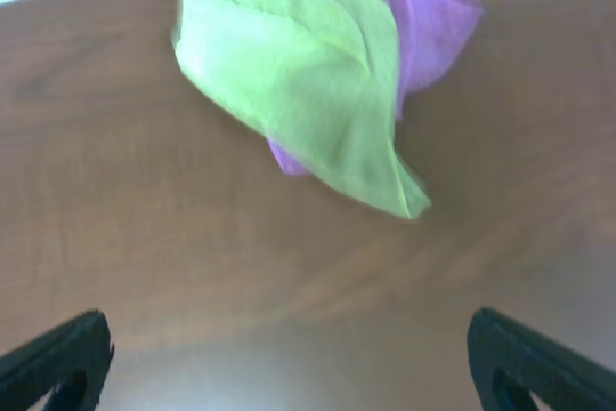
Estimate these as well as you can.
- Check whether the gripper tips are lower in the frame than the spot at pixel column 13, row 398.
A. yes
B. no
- B.
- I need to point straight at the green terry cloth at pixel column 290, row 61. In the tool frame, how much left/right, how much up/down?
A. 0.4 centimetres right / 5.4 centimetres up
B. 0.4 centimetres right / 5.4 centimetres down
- A.
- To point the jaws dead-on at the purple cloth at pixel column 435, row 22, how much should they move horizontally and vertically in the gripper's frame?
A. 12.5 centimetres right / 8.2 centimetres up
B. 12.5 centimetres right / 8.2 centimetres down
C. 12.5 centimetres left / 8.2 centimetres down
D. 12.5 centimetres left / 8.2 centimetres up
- A.
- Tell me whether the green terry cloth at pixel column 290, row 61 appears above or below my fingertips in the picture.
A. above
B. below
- A.
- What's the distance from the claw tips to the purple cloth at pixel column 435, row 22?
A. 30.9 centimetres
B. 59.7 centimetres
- A.
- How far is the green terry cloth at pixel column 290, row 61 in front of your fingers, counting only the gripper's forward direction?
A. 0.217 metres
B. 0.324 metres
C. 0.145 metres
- A.
